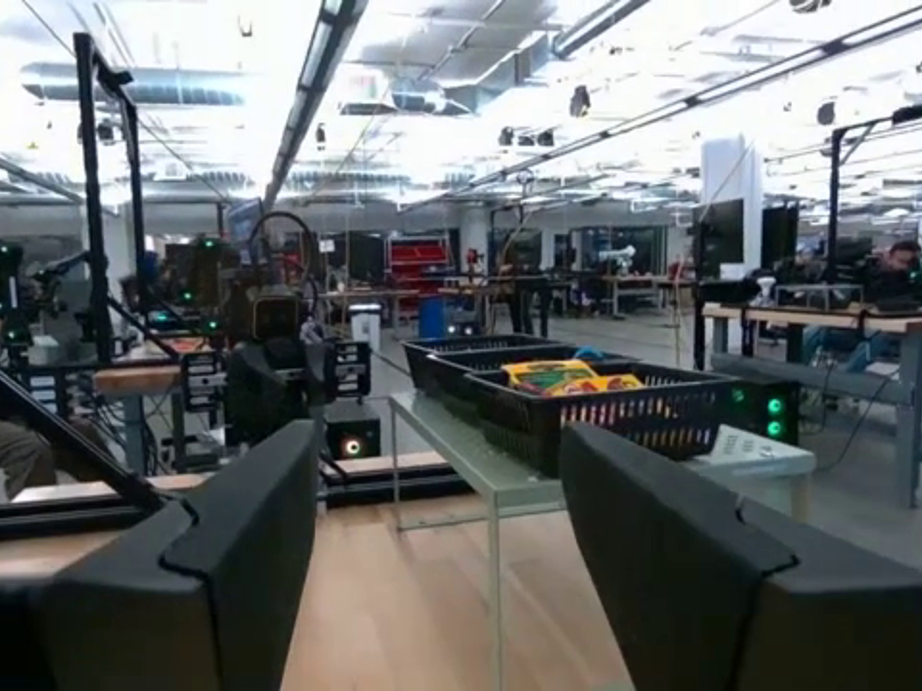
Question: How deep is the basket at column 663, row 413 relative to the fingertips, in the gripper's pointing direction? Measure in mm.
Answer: 260 millimetres.

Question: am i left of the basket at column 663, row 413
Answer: Yes.

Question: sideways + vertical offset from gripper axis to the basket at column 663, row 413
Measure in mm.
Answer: 164 millimetres right, 127 millimetres down.

